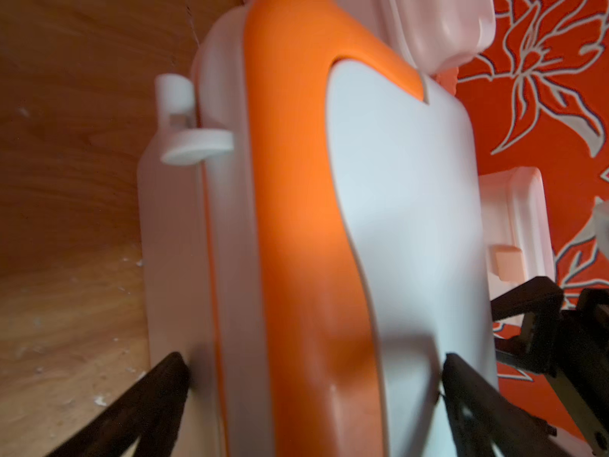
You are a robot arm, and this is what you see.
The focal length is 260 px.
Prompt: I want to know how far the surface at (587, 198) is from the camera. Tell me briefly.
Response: Looks like 469 millimeters.

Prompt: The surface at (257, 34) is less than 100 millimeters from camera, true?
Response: Yes

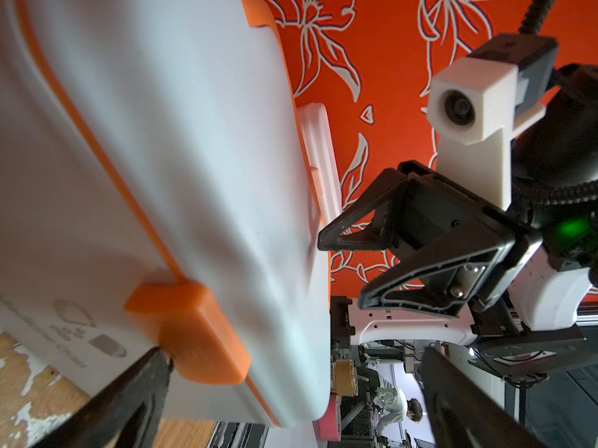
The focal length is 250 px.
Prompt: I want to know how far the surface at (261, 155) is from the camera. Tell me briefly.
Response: Looks like 102 millimeters.

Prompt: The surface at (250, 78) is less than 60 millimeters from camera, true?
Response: No

